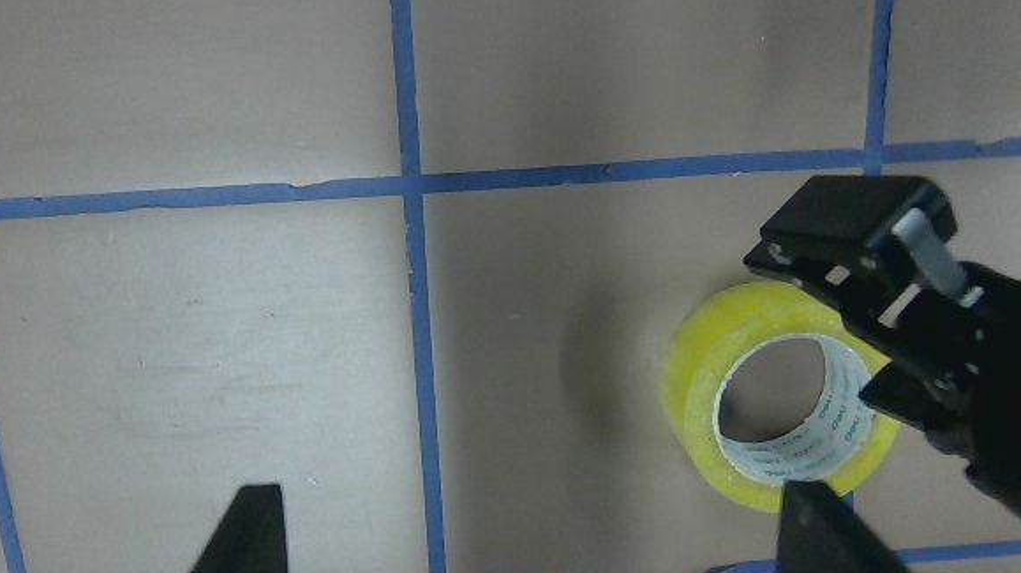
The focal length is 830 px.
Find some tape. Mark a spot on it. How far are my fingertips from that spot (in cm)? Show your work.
Where the fingertips would meet: at (530, 502), depth ~ 15.9 cm
Tape: at (842, 441), depth ~ 43.8 cm
Ahead = object depth - fingertip depth = 43.8 - 15.9 = 27.9 cm
Right of the fingertips ~ 18.5 cm
Down from the fingertips ~ 3.6 cm
Total distance = sqrt(ahead**2 + right**2 + down**2) = sqrt(27.9**2 + 18.5**2 + 3.6**2) = 33.7 cm
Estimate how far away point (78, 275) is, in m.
0.424
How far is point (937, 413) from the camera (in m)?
0.296
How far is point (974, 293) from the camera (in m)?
0.286
